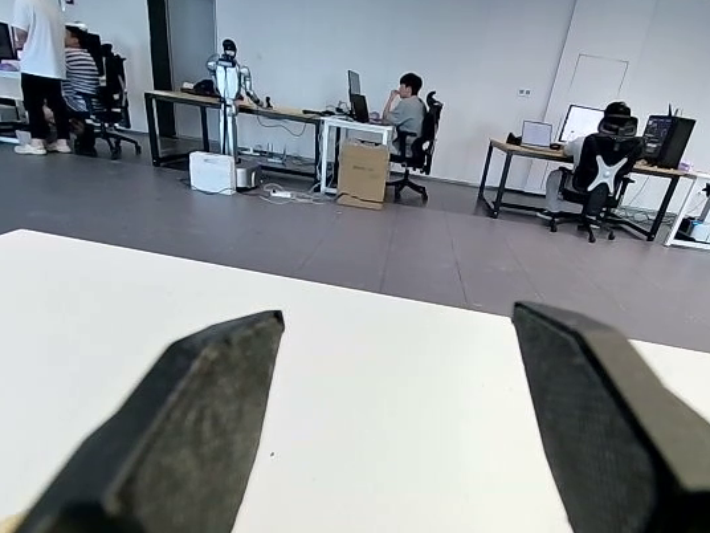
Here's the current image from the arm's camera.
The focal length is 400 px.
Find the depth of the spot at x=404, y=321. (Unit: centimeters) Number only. 46.7
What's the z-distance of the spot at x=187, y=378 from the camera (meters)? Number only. 0.064
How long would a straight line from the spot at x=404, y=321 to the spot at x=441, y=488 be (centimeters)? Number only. 22.8
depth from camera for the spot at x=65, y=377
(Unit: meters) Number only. 0.321
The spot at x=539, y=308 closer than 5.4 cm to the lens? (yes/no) No
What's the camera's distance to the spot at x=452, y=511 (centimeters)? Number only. 24.0
